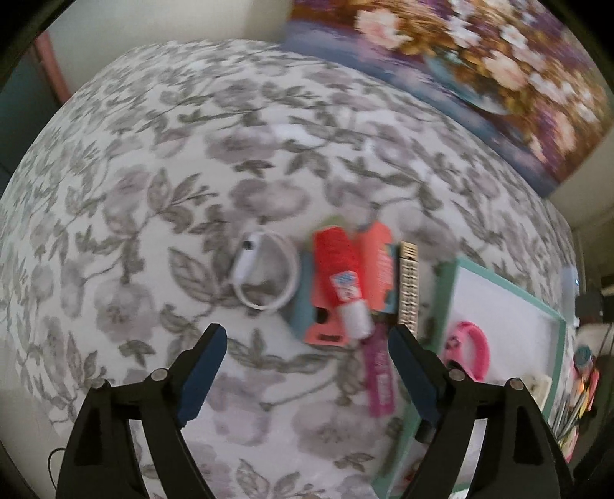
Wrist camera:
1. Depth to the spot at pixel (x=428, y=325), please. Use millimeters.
About 188 mm from the camera.
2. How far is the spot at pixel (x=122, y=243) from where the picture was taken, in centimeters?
It's 17.2 cm away.
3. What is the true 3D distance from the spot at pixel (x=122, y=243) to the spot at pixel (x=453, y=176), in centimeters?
I get 37.7 cm.
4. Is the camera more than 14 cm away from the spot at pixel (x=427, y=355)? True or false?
False.
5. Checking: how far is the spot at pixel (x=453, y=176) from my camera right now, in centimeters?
I'd say 24.1 cm.
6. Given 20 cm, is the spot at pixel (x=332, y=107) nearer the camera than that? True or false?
False.
